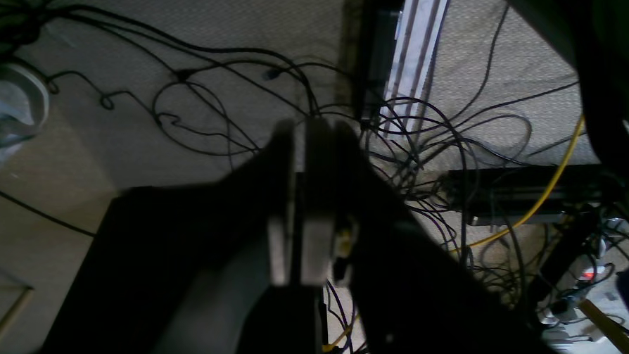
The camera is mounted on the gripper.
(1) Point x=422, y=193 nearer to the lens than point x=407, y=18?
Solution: no
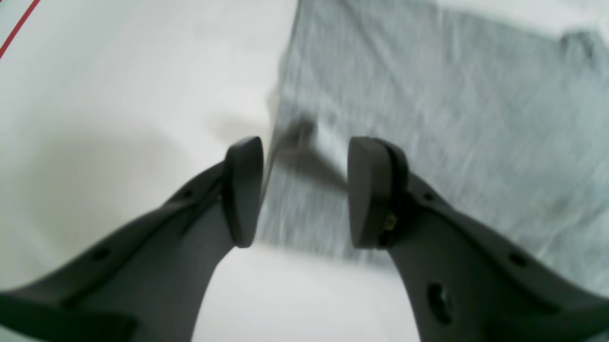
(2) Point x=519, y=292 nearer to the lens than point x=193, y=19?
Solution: yes
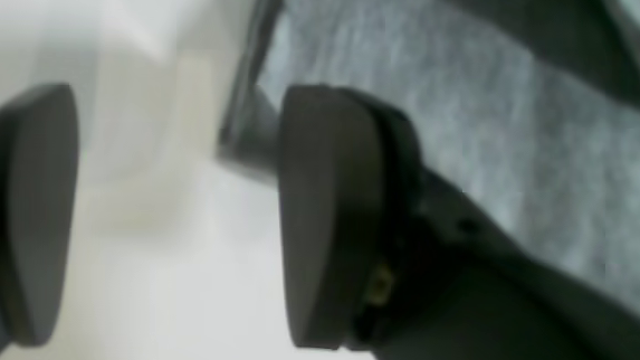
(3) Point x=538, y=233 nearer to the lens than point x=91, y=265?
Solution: no
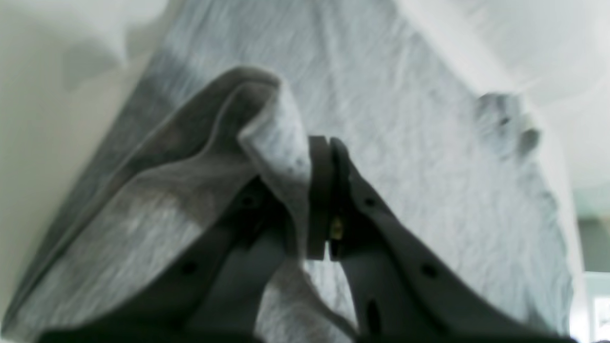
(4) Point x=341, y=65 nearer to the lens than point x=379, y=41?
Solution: yes
